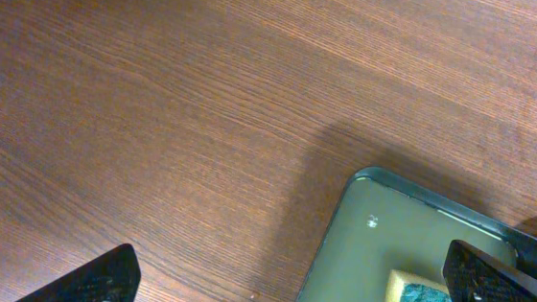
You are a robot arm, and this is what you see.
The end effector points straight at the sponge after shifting 0.105 meters right and 0.156 meters down.
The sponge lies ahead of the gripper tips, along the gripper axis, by 0.106 meters.
